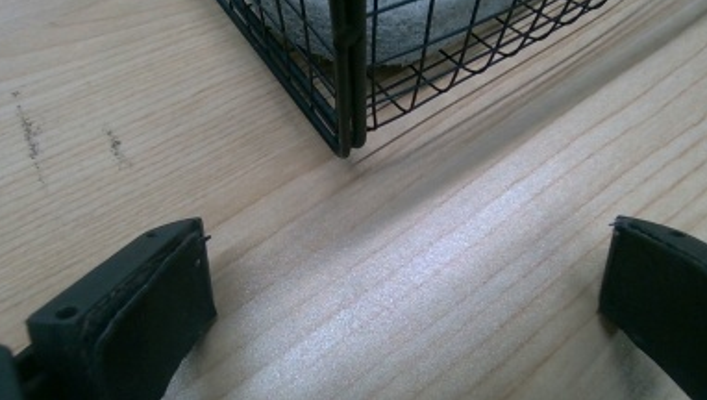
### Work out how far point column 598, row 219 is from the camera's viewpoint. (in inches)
4.2 in

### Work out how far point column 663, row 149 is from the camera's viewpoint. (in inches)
4.6 in

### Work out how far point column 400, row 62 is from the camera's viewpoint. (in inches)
4.9 in

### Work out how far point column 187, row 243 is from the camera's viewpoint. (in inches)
3.0 in

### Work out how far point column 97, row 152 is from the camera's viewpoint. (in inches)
4.7 in

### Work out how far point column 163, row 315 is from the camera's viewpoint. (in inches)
2.7 in

